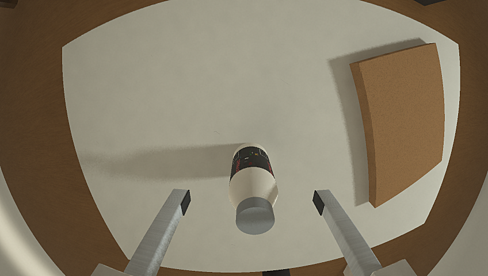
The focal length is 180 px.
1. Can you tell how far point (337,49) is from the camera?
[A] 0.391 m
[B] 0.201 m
B
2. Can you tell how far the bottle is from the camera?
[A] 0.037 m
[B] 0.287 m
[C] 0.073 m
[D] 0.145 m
D
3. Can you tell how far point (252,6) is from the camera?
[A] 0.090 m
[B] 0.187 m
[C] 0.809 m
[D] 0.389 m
B
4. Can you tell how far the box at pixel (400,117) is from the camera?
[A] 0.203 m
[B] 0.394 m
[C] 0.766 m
A
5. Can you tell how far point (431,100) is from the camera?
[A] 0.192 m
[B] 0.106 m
A
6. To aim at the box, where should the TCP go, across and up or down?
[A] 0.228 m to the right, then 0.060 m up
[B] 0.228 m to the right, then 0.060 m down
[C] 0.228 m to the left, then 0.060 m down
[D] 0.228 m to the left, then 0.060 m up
A
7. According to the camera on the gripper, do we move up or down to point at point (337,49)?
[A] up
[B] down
A
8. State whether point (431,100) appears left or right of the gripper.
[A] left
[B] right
B
